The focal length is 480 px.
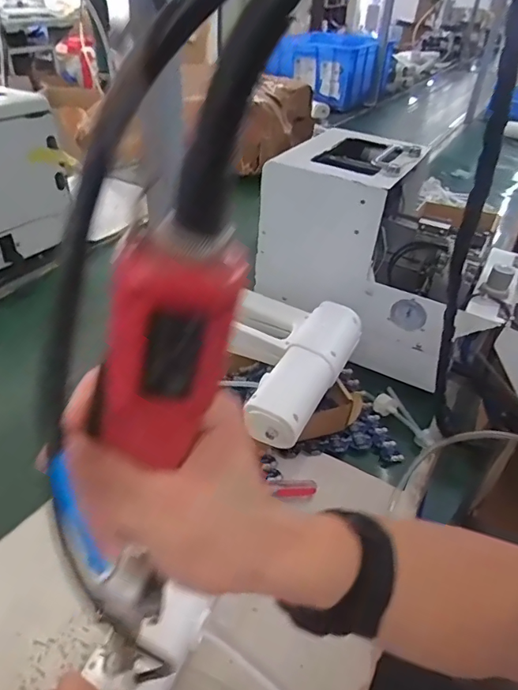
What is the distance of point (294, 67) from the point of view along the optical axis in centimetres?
203.0

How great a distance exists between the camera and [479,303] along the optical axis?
62.8 cm

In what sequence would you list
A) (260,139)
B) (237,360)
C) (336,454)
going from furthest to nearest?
(260,139)
(237,360)
(336,454)

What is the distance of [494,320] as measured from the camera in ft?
1.977

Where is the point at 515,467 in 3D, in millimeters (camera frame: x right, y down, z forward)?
(413, 198, 779)

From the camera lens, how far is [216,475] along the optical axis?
0.194 metres

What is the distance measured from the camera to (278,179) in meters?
0.636

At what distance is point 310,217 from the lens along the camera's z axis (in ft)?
2.116

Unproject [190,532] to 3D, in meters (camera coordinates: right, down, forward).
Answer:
(-0.026, 0.072, 0.185)

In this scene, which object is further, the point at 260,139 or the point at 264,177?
the point at 260,139

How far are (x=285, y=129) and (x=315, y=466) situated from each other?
1.176 meters

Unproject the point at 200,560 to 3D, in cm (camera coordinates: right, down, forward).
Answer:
(-2.3, 8.4, 18.7)

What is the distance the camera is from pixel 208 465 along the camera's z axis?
19.3 centimetres

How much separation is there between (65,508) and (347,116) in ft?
8.390

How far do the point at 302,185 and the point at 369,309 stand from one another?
0.191 m

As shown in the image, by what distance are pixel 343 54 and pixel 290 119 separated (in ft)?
3.053

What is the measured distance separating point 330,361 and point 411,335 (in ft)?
0.535

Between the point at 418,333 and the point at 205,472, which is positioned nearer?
the point at 205,472

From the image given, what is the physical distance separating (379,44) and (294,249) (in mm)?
2135

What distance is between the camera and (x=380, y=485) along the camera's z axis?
56.6 cm

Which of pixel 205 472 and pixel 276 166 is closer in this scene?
pixel 205 472

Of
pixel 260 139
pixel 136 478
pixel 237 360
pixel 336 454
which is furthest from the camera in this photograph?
pixel 260 139

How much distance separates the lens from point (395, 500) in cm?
55.0
